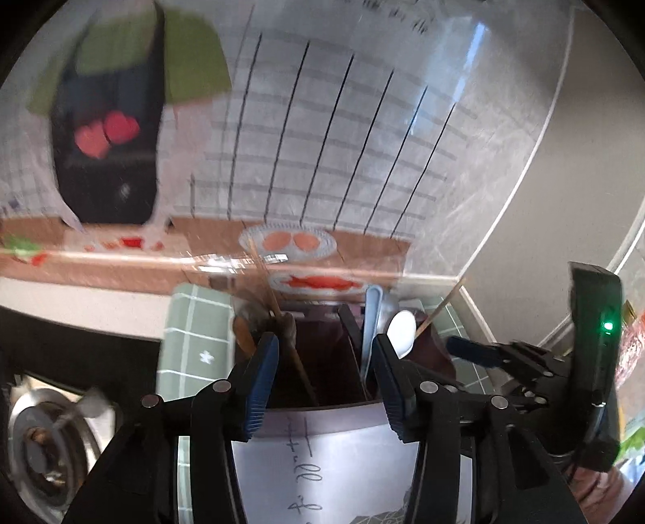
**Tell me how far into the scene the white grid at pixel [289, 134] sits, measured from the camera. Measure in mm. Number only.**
210

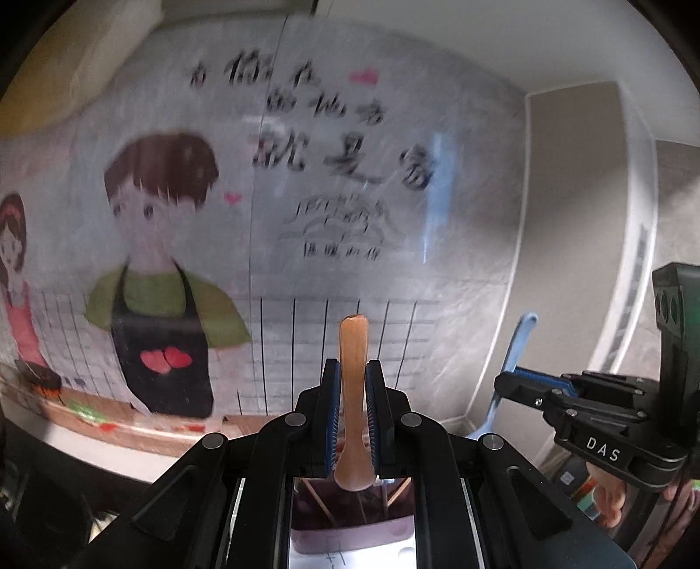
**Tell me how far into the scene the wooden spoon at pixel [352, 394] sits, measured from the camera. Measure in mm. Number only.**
125

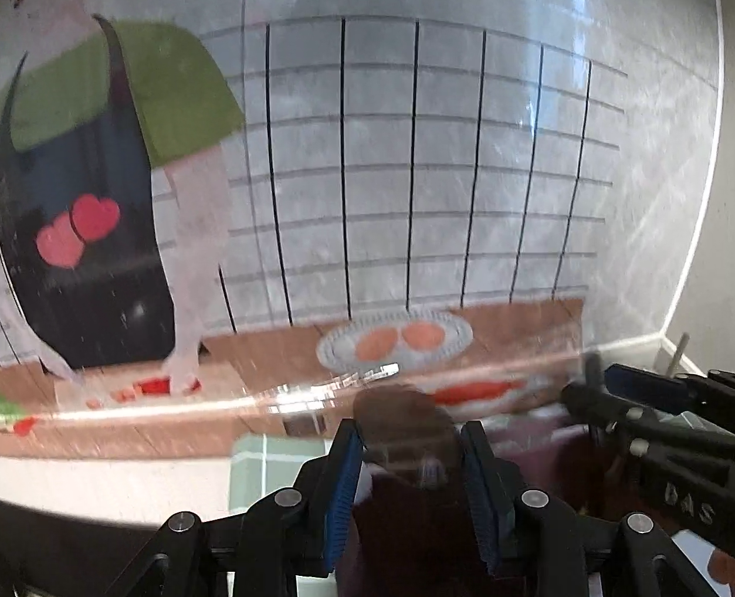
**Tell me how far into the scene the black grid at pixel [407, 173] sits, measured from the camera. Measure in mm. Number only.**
206

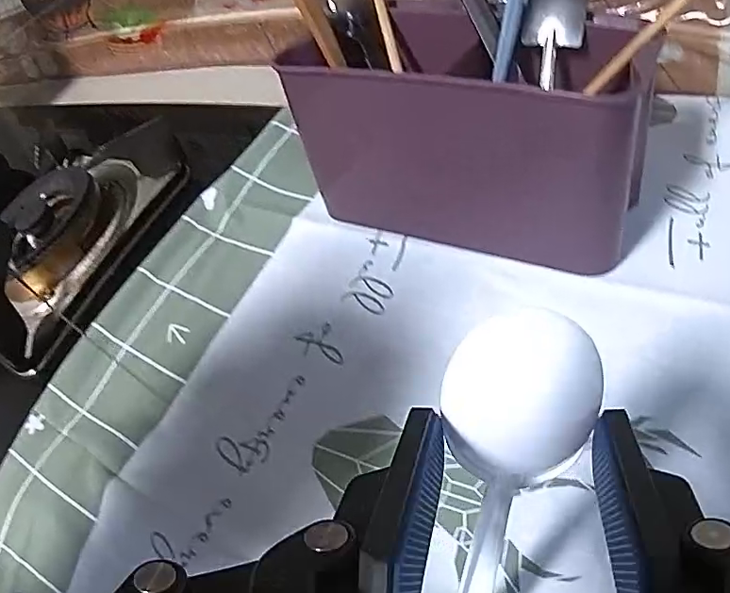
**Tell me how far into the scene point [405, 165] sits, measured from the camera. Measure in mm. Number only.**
289

